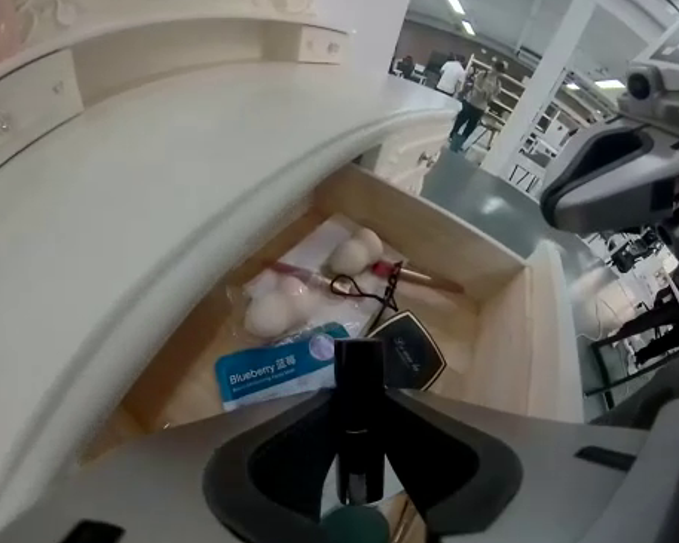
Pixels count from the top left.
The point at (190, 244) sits 67 mm from the camera.
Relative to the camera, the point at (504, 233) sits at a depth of 1597 mm.
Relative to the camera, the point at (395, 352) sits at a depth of 169 mm.
